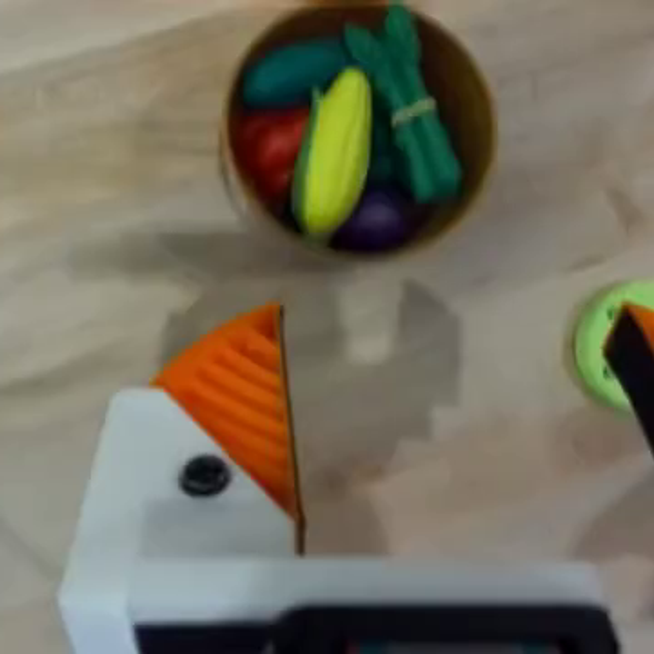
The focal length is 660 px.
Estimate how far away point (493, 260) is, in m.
0.452
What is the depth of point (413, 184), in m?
0.366
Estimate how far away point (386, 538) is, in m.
0.424
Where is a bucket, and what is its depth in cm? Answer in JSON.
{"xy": [467, 82], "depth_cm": 37.9}
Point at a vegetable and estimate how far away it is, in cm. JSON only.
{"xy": [333, 149], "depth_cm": 35.5}
